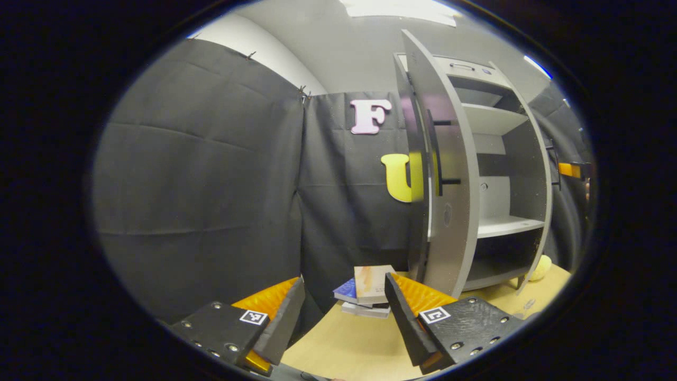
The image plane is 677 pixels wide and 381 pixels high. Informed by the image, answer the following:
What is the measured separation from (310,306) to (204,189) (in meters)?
1.143

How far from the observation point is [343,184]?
1.009 m

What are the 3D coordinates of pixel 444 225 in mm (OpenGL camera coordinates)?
(211, -74, -288)

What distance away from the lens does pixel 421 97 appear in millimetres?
359

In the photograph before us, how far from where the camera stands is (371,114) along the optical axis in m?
1.067

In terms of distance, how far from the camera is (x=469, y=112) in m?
0.413

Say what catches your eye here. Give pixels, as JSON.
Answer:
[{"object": "grey cabinet", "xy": [508, 159]}]

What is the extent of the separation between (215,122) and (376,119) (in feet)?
3.226

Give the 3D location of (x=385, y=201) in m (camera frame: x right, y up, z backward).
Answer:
(0.266, -0.057, -0.945)

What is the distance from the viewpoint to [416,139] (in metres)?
0.467

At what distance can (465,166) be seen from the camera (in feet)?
0.569

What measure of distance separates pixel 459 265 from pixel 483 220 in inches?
26.63

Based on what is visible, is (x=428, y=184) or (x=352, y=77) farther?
(x=352, y=77)

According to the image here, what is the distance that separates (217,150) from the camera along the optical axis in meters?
0.567

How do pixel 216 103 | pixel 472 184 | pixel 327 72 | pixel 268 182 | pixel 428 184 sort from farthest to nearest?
pixel 327 72
pixel 268 182
pixel 216 103
pixel 428 184
pixel 472 184

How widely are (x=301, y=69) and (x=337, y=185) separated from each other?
92.59 inches

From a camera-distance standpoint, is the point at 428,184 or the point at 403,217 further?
the point at 403,217

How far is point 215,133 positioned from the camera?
547 millimetres
